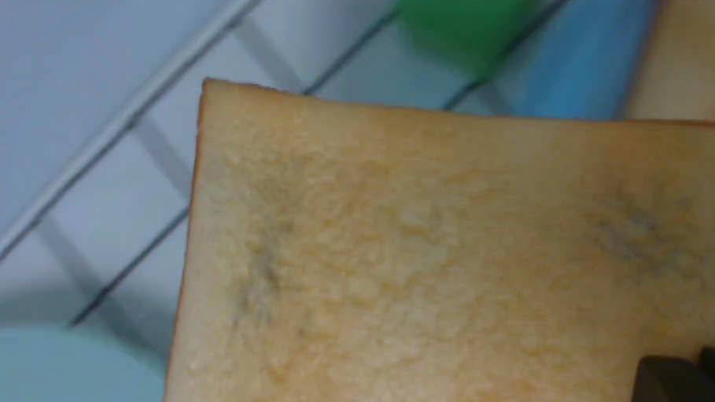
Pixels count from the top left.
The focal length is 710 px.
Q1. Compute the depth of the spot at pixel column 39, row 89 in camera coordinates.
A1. 257 millimeters

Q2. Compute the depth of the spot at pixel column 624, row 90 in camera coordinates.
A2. 224 millimeters

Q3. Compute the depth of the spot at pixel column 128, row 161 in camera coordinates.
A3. 278 millimeters

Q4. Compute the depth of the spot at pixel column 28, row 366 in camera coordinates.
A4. 275 millimeters

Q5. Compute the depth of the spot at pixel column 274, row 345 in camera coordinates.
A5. 108 millimeters

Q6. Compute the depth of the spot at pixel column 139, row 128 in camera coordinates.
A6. 278 millimeters

